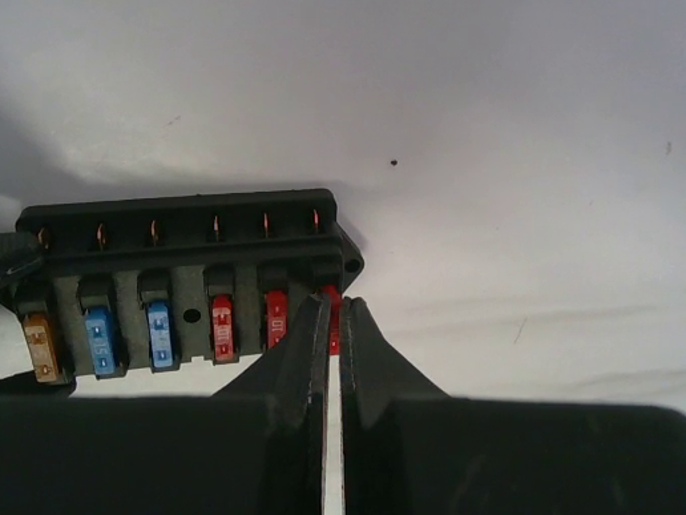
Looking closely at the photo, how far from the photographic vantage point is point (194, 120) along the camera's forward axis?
0.149m

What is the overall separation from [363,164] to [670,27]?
0.365ft

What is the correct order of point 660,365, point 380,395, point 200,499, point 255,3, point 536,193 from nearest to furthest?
point 200,499, point 380,395, point 255,3, point 536,193, point 660,365

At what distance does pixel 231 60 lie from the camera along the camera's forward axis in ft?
0.469

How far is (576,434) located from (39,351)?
5.94 inches

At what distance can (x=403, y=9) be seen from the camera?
14.7 centimetres

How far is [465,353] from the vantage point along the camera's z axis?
0.221m

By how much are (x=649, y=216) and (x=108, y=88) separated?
200mm

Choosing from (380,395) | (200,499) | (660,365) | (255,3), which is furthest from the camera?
(660,365)

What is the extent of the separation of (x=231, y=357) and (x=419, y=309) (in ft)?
0.253

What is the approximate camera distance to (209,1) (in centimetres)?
13.5

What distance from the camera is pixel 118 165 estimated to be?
0.494 ft

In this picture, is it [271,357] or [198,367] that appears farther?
[198,367]

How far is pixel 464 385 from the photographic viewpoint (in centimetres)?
23.1

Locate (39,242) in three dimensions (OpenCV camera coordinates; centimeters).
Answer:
(-8.3, -0.4, 14.1)

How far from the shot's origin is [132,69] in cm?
13.9

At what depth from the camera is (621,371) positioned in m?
0.253

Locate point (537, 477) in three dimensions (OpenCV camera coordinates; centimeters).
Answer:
(1.1, 1.3, 3.1)

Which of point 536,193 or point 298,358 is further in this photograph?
point 536,193

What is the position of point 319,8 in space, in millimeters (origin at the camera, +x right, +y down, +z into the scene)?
(-6, -68, 142)

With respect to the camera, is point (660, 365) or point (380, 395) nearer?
point (380, 395)

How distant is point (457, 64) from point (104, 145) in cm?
10.7

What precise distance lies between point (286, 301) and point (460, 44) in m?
0.093
